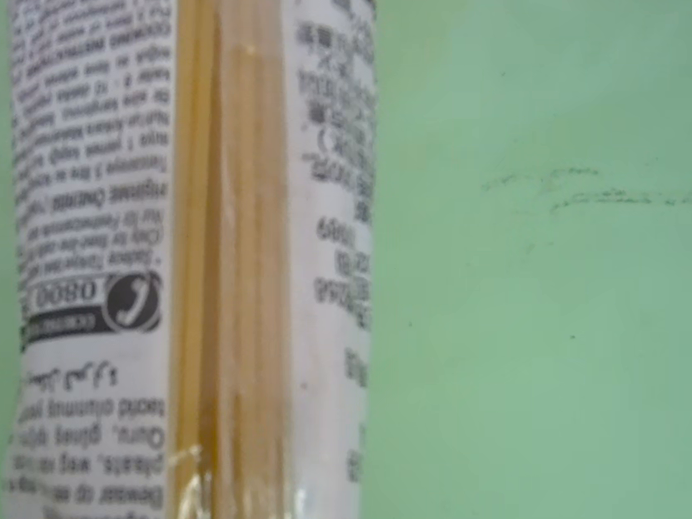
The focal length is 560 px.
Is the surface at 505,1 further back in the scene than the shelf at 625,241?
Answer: yes
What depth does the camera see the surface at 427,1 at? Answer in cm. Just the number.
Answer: 20.4
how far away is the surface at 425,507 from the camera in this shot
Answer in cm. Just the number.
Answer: 12.7
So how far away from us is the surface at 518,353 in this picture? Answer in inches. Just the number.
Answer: 6.0
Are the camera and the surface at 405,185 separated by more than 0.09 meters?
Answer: yes
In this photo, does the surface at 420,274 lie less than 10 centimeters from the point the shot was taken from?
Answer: no
